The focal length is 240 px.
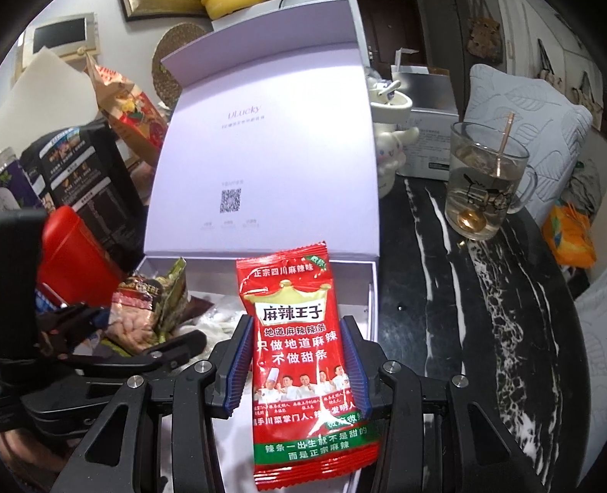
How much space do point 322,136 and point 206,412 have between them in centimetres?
17.9

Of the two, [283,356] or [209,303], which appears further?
[209,303]

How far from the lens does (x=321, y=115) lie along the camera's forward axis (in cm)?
16.7

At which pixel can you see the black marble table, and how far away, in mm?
[456, 304], 168 mm

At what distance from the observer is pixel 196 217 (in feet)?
0.615

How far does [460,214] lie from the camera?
205mm

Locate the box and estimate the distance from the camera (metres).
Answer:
(374, 288), 0.132 metres

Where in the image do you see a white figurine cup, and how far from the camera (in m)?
(391, 127), 0.203 m

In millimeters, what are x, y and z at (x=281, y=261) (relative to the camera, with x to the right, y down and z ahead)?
(-13, 9, 139)

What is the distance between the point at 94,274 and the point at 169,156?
15.7cm

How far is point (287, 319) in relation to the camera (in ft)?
0.375

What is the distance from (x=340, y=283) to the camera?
0.168 m

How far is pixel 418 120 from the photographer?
0.246 metres

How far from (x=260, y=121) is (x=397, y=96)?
0.145m

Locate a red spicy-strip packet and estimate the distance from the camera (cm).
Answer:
(299, 350), 10.3 cm

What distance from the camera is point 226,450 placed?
0.116m

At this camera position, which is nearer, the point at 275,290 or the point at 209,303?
the point at 275,290

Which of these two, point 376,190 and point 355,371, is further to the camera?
point 376,190

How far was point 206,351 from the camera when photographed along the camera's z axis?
0.494ft

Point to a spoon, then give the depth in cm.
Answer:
(472,220), 19.7 cm

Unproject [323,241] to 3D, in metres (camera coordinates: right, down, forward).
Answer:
(0.012, -0.003, 0.148)

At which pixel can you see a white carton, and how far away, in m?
(430, 150), 0.271 m
